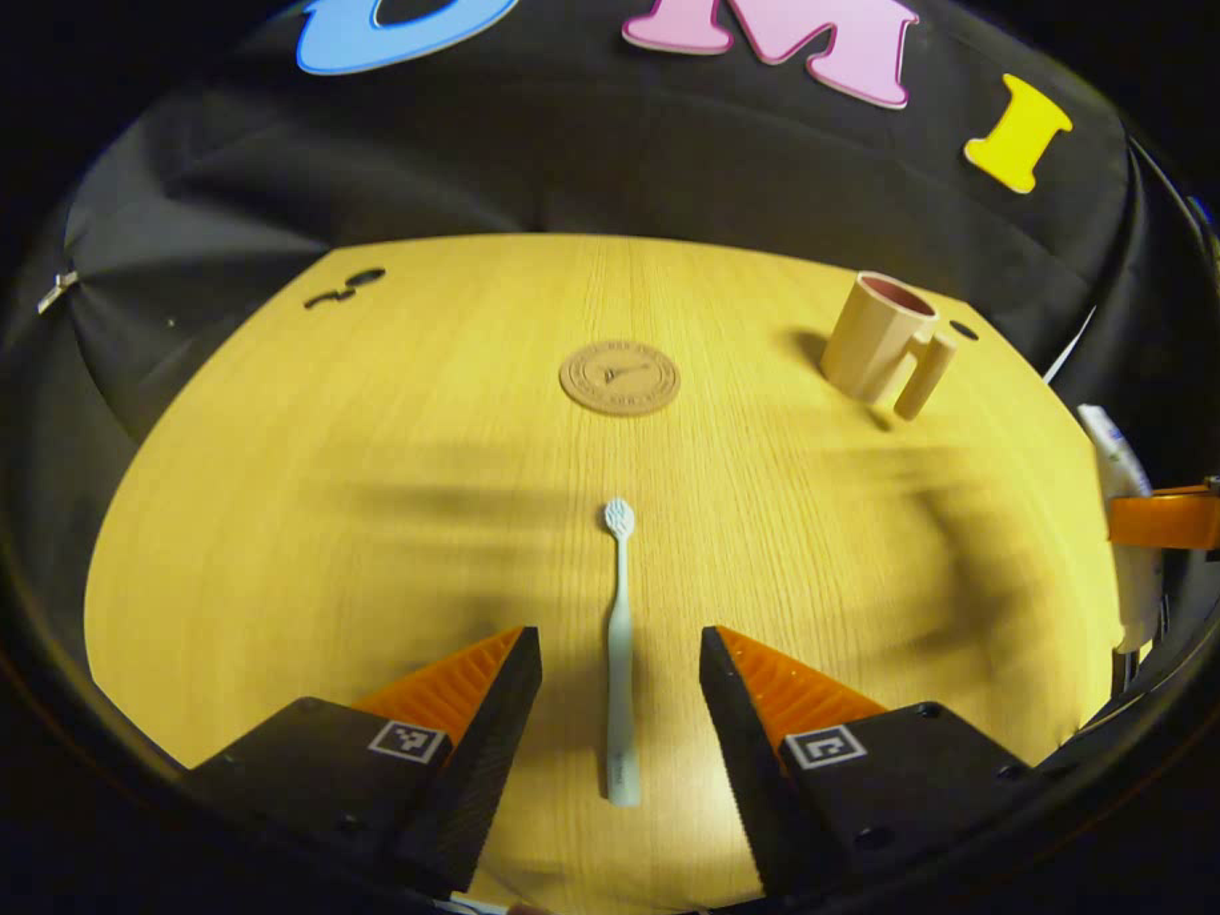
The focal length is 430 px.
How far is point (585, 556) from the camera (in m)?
0.209
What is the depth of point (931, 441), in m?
0.297
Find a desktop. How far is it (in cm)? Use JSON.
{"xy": [336, 517], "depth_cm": 20.3}
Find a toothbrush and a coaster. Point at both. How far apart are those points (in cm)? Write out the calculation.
Toothbrush: at (619, 650), depth ≈ 17.3 cm
Coaster: at (618, 377), depth ≈ 30.4 cm
Offset across the image ≈ 16.2 cm
Depth offset = 30.4 - 17.3 = 13.1 cm
Total distance = sqrt(offset across the image^2 + depth offset^2) = sqrt(16.2^2 + 13.1^2) = 20.8 cm
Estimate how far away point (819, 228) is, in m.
0.482
